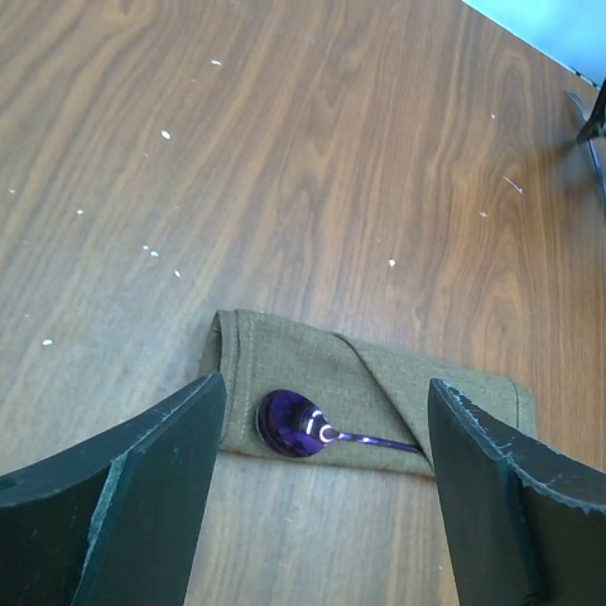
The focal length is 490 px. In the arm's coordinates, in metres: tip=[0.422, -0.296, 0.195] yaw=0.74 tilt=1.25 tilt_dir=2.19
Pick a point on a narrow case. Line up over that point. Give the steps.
Narrow case: pixel (369, 385)
Spot straight below the gripper: (238, 444)
Offset right in the image ≈ 0.085 m
Offset up in the image ≈ 0.043 m
Image right, in the arm's axes = (cos(yaw), sin(yaw)) = (cos(0.74), sin(0.74)) = (0.738, 0.674)
Image up, in the arm's axes = (-sin(yaw), cos(yaw)) = (-0.674, 0.738)
Move = offset right × image right + offset up × image up = 0.085 × (0.738, 0.674) + 0.043 × (-0.674, 0.738) = (0.034, 0.089) m
Target = tip + move = (0.422, -0.296) + (0.034, 0.089) = (0.456, -0.207) m
Length of the move = √(0.034² + 0.089²) = 0.095 m
Lined up to begin with (within 0.02 m)? 0.095 ≥ 0.02, so no
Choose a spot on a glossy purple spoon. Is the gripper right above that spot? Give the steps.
Glossy purple spoon: pixel (293, 423)
Spot straight below the gripper: (238, 444)
Offset right in the image ≈ 0.030 m
Offset up in the image ≈ 0.012 m
Image right, in the arm's axes = (cos(yaw), sin(yaw)) = (cos(0.74), sin(0.74)) = (0.738, 0.674)
Image up, in the arm's axes = (-sin(yaw), cos(yaw)) = (-0.674, 0.738)
Move = offset right × image right + offset up × image up = 0.030 × (0.738, 0.674) + 0.012 × (-0.674, 0.738) = (0.014, 0.029) m
Target = tip + move = (0.422, -0.296) + (0.014, 0.029) = (0.436, -0.267) m
Length of the move = √(0.014² + 0.029²) = 0.032 m
Lined up (within 0.02 m)? 0.032 ≥ 0.02, so no
